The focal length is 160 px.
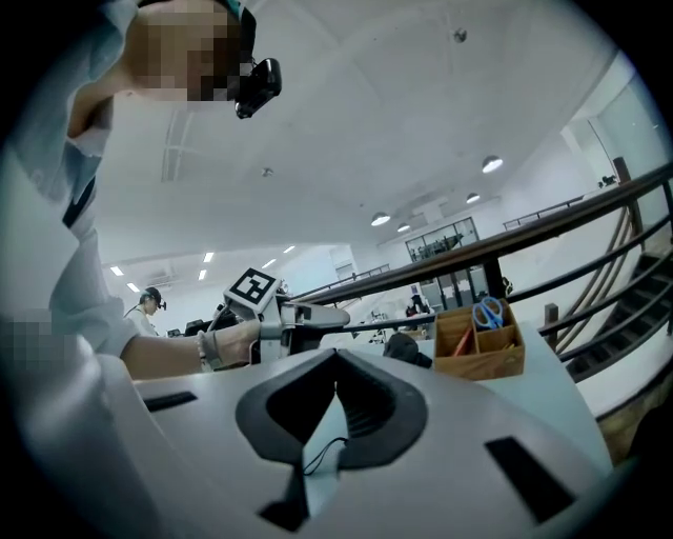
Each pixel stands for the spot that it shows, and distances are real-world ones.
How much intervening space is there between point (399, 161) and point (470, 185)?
3.64 m

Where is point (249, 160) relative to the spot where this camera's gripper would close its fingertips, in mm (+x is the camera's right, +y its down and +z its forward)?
(-1617, -2050, 2216)

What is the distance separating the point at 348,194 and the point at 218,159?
3.33 metres

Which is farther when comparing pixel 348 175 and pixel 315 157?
pixel 348 175

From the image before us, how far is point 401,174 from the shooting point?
4048 millimetres

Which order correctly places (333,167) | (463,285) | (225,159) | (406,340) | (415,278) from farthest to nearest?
(463,285)
(333,167)
(225,159)
(415,278)
(406,340)

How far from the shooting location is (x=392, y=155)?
330.5 centimetres

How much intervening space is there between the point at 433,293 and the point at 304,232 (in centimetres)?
664.6

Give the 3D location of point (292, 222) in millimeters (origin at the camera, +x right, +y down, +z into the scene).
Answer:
(-1379, -1422, 4526)

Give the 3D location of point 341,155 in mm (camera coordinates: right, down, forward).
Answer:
(48, -2482, 2984)

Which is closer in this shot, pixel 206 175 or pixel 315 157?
pixel 206 175

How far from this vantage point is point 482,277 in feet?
19.09

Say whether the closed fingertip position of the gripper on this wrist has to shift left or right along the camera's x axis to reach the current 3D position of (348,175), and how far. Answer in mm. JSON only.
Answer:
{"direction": "right", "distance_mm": 247}

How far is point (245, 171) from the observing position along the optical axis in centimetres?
248.6

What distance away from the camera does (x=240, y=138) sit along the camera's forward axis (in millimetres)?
1858

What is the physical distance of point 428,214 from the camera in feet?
18.15

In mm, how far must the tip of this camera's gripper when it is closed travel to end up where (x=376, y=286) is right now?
563

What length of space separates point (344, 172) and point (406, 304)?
6711 millimetres

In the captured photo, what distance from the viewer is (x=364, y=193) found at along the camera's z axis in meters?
4.49

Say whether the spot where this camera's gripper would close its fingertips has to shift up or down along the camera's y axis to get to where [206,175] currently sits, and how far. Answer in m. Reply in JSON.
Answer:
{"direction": "up", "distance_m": 1.775}

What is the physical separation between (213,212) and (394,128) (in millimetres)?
4327

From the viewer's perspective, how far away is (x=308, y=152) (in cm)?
266.9

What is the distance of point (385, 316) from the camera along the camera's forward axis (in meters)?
7.52

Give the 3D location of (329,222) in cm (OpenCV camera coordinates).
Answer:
(-31.3, -159.5, 517.3)

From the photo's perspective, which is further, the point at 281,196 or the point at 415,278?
the point at 281,196

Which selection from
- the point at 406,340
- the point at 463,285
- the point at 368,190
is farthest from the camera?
the point at 463,285

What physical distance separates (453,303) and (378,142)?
7.31 meters
